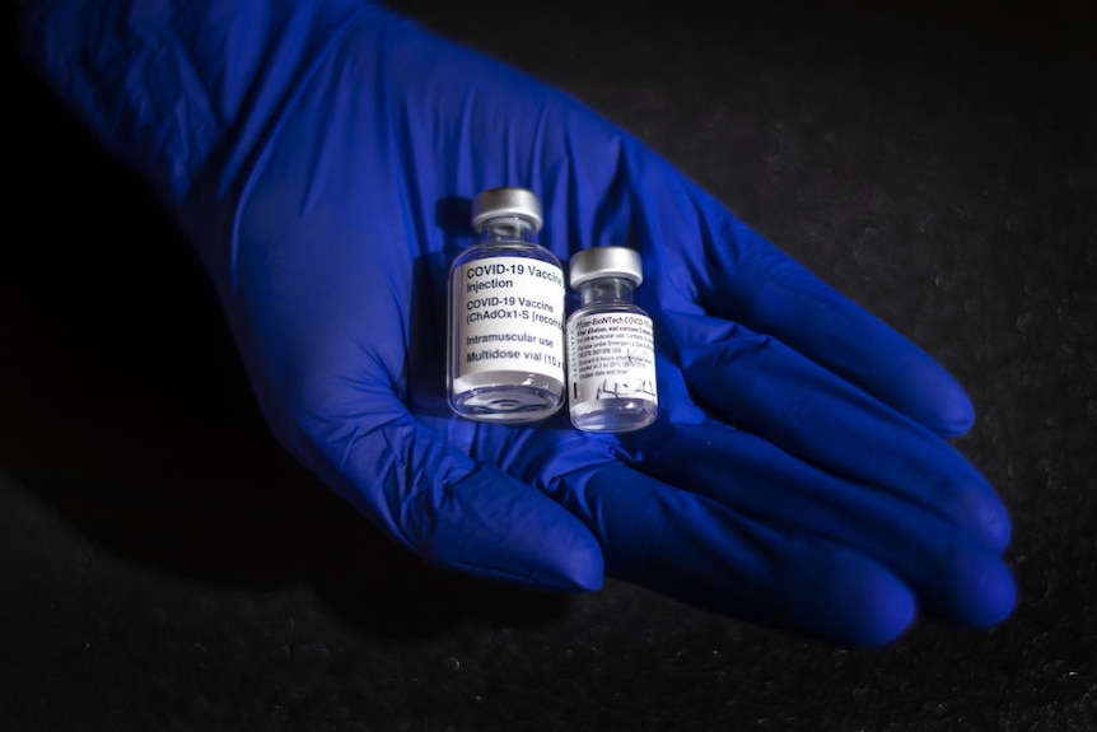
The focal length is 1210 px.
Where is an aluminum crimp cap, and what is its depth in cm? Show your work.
Pixel: (606, 265)
Edges: (570, 266), (639, 264)
Size in the image = √((639 - 570)² + (266 - 264)²) = 69 px
Real size ≈ 1.4 cm
Distance = focal length · real size / size in the image = 1210 · 1.4 / 69 = 24.6 cm
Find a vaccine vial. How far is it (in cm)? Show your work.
Pixel: (505, 316)
Edges: (505, 189), (505, 420)
Size in the image = 420 - 189 = 231 px
Real size ≈ 4.5 cm
Distance = focal length · real size / size in the image = 1210 · 4.5 / 231 = 23.6 cm
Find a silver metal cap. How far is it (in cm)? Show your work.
Pixel: (507, 206)
Edges: (472, 206), (540, 206)
Size in the image = 540 - 472 = 68 px
Real size ≈ 1.4 cm
Distance = focal length · real size / size in the image = 1210 · 1.4 / 68 = 24.9 cm
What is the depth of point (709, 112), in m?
0.315
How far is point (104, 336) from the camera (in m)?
0.277
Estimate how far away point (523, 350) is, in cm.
23.2
